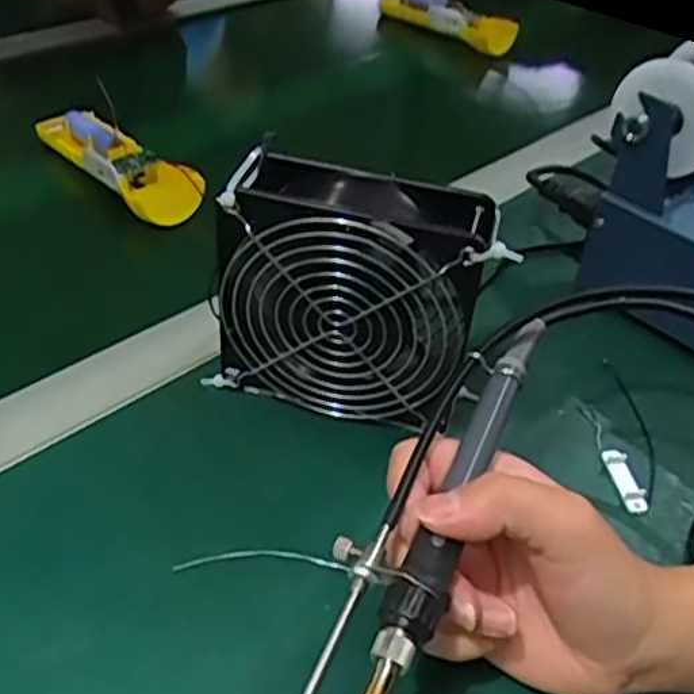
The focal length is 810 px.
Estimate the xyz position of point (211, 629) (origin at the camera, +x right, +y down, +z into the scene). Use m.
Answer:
(-0.053, 0.112, 0.323)

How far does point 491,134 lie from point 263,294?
0.810 meters

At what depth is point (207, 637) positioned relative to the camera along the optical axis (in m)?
0.320

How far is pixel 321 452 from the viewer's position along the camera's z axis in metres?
0.405

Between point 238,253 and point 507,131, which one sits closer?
point 238,253

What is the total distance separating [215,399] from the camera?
1.384 feet

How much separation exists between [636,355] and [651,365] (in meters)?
0.010

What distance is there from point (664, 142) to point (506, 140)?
28.09 inches

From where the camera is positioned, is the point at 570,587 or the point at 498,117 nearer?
the point at 570,587

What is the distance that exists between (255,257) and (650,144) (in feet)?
0.735

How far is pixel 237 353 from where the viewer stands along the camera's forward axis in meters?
0.403

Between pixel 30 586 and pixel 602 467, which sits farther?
pixel 602 467

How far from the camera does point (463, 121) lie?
1.096 meters

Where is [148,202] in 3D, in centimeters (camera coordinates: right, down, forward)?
(-13.1, -9.5, 53.3)

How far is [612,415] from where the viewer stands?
428 mm

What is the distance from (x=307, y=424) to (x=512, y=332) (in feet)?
0.418

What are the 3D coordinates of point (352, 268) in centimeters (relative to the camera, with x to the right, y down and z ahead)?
(0.2, -3.5, 35.6)

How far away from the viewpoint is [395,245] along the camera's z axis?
34.4cm

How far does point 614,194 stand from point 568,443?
151 mm

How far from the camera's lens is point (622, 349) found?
1.509ft

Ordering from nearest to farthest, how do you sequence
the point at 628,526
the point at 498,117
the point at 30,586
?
1. the point at 30,586
2. the point at 628,526
3. the point at 498,117

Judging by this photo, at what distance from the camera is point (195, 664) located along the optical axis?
12.30 inches

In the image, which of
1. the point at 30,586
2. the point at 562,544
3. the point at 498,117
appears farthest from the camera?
the point at 498,117
